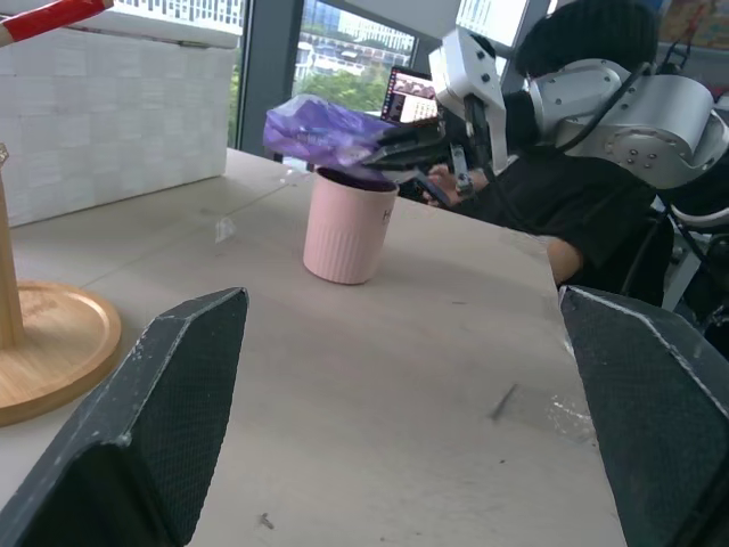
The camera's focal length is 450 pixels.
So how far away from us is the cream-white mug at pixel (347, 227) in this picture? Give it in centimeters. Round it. 40
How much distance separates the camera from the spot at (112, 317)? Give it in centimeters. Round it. 30
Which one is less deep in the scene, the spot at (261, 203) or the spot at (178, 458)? spot at (178, 458)
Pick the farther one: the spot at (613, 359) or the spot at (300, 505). spot at (300, 505)
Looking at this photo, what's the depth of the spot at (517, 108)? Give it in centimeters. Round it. 33
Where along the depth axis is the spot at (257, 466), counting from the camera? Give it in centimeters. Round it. 23
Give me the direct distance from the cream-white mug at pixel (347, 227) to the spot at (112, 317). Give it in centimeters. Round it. 20
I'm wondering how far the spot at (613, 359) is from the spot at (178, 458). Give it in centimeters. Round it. 8
